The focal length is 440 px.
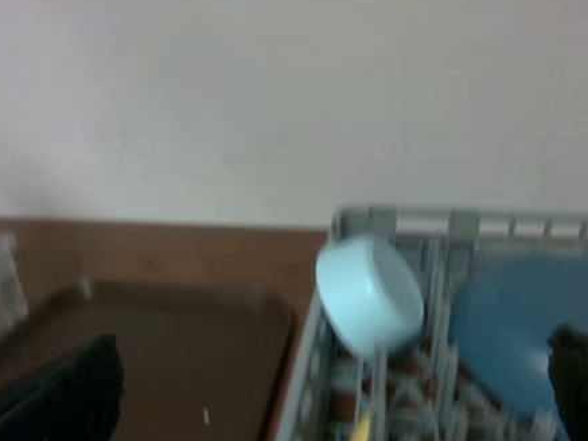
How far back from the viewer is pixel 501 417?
13.71 inches

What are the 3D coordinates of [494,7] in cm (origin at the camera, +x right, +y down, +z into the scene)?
(23.6, -25.1, 48.9)

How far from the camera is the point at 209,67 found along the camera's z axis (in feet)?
1.923

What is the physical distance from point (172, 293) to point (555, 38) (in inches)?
21.86

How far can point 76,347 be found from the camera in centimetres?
48.3

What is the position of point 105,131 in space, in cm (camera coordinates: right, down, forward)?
(-27.6, -13.2, 66.1)

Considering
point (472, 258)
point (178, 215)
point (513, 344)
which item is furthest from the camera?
point (178, 215)

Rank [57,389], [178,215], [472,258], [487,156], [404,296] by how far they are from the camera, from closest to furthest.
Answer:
[57,389], [404,296], [472,258], [487,156], [178,215]

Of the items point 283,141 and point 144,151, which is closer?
point 283,141

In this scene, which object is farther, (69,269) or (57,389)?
(69,269)

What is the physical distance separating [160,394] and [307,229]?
1.076 ft

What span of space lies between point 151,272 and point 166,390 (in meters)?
0.214

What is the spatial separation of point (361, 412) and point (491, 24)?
1.488 ft

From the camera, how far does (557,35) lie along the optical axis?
0.489 m

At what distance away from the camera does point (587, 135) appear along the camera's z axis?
0.534m

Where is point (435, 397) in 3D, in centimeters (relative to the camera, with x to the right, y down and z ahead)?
(12.6, 15.8, 38.4)

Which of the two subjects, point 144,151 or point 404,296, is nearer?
point 404,296

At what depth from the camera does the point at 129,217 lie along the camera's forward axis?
0.727 m

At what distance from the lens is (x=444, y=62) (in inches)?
20.76

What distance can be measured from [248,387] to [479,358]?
8.31 inches

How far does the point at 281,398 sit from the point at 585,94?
50.4 cm

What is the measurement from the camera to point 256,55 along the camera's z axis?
56.7cm

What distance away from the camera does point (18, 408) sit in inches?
2.78
